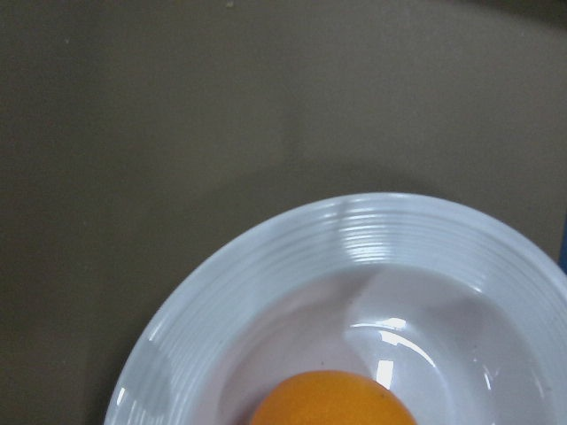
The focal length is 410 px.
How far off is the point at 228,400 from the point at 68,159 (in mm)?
126

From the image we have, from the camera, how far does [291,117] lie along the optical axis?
20.0 centimetres

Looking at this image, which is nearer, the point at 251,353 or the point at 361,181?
the point at 251,353

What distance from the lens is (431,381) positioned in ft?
0.64

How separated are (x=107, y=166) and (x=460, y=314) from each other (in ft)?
0.56

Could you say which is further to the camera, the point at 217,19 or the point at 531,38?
the point at 531,38

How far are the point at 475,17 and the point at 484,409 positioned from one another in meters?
0.19

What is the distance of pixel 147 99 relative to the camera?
0.19 meters

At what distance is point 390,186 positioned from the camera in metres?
0.21

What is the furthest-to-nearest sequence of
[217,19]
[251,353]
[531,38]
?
[531,38] > [217,19] > [251,353]

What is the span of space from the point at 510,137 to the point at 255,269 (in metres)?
0.15

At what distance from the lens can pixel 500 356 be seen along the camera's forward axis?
0.18m

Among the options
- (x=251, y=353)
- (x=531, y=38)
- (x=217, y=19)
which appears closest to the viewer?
(x=251, y=353)

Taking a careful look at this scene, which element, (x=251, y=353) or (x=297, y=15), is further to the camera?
(x=297, y=15)

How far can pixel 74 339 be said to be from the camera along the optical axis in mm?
182

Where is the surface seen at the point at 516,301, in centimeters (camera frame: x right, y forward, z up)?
(10.0, 17.6, -3.7)

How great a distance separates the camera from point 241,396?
17.5cm

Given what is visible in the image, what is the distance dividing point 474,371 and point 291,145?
136mm

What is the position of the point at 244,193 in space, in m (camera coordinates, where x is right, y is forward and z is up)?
(-0.019, 0.194, 0.010)

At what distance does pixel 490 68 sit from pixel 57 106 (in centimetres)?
21.3

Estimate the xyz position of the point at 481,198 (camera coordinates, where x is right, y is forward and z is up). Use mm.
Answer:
(102, 213, 8)

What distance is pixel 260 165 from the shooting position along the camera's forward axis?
0.20 m

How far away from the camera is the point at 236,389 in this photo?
17.3 cm
